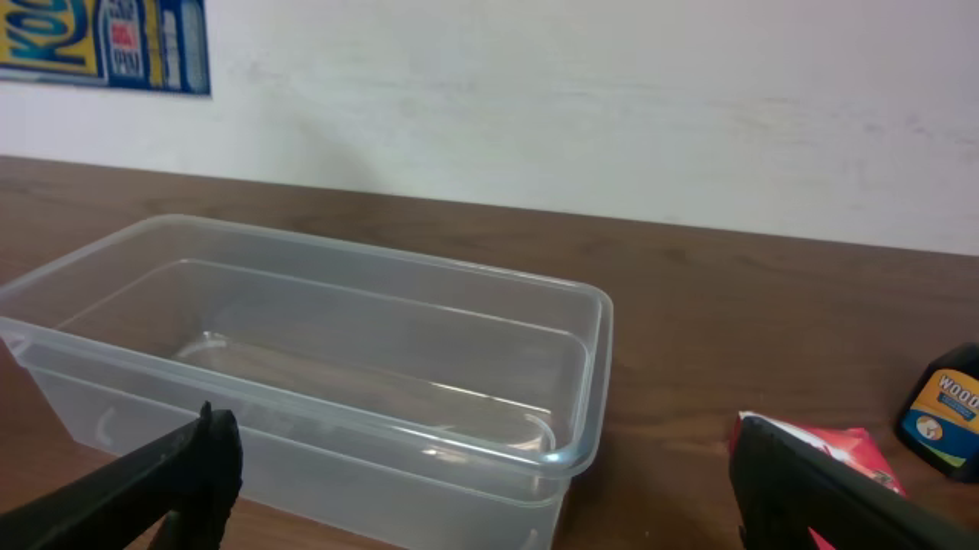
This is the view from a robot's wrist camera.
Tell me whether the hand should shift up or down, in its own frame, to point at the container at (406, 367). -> In the gripper frame, pointing straight at the container at (406, 367) requires the gripper to move down.
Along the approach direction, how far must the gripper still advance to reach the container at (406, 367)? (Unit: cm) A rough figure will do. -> The approach depth from the fingertips to the container at (406, 367) is about 22 cm.
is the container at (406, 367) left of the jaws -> Yep.
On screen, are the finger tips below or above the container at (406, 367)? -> The finger tips appear below the container at (406, 367) in the image.
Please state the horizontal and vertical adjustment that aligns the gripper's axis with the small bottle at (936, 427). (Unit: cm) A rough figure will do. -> To center the small bottle at (936, 427) on the tool axis, the gripper moves 27 cm to the right and 14 cm down.
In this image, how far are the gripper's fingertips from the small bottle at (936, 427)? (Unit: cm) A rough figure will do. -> The gap between the jaw tips and the small bottle at (936, 427) is about 34 cm.
